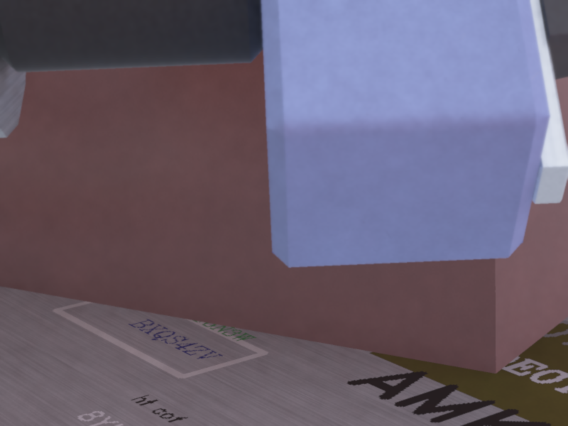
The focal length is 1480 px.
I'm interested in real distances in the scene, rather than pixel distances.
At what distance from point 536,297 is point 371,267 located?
63 millimetres

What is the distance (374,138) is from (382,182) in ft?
0.047

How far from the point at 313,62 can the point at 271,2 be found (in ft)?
0.060

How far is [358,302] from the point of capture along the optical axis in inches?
21.60

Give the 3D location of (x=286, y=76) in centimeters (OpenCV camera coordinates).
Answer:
(0.0, -2.6, 27.9)

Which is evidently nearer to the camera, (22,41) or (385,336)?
(22,41)

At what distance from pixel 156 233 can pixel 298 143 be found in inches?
12.72

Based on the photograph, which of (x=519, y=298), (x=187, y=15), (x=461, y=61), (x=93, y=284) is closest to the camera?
(x=461, y=61)

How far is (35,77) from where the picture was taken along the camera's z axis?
607 mm

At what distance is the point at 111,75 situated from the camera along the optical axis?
586mm

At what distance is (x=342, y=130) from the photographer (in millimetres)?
273

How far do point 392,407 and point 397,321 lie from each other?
50 millimetres

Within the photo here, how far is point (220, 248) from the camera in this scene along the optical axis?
1.895ft

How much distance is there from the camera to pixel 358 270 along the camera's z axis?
0.545 metres

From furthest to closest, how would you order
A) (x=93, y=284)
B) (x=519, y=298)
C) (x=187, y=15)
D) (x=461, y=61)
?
1. (x=93, y=284)
2. (x=519, y=298)
3. (x=187, y=15)
4. (x=461, y=61)

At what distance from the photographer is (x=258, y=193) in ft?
1.841

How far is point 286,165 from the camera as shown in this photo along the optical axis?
0.281 m

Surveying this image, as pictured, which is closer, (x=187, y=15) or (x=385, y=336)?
(x=187, y=15)

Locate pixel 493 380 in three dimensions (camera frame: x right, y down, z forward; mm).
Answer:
(73, 59, 518)

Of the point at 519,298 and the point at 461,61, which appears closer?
the point at 461,61

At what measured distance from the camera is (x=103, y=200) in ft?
1.982

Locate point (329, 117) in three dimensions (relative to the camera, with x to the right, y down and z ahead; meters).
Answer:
(0.008, -0.018, 0.273)
